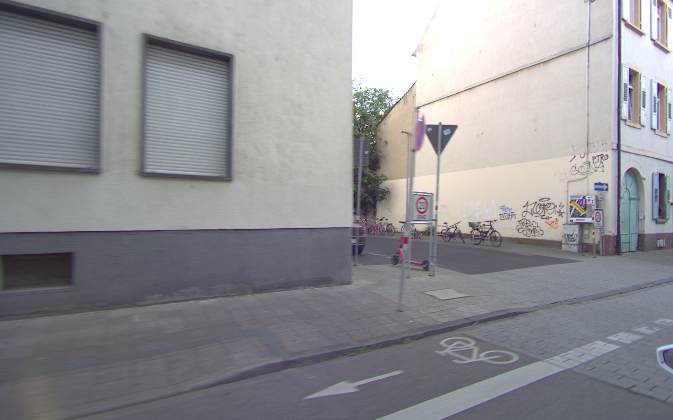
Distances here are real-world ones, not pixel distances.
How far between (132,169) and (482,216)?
1640cm

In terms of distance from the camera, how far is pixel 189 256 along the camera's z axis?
5494 millimetres

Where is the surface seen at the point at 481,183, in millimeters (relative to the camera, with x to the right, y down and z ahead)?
(7346, -1452, 17814)

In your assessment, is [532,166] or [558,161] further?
[532,166]

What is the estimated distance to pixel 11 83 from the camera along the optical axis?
4541mm

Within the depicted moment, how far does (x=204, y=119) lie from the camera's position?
5.77 m

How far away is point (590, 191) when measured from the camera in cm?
1284

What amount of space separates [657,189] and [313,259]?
17.8 metres

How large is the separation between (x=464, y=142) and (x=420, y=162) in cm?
345

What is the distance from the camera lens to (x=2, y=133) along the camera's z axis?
447 cm

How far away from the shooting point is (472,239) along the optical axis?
1635 centimetres

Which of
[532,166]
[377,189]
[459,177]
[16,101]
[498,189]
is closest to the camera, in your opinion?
[16,101]

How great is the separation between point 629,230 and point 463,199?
707 cm

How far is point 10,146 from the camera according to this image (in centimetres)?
452

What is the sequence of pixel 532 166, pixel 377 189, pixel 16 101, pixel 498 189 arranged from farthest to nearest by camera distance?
1. pixel 377 189
2. pixel 498 189
3. pixel 532 166
4. pixel 16 101

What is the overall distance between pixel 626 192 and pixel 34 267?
19.0m

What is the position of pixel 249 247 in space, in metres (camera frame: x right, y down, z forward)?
(-1.56, 0.58, 6.01)

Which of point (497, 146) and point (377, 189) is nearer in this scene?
point (497, 146)

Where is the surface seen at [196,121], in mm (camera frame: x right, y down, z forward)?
(-2341, -1438, 5658)

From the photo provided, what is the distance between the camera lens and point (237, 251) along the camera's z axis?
5.90 m

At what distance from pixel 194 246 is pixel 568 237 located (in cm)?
1430

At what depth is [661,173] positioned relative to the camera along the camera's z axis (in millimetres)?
15845

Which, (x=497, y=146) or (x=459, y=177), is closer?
(x=497, y=146)
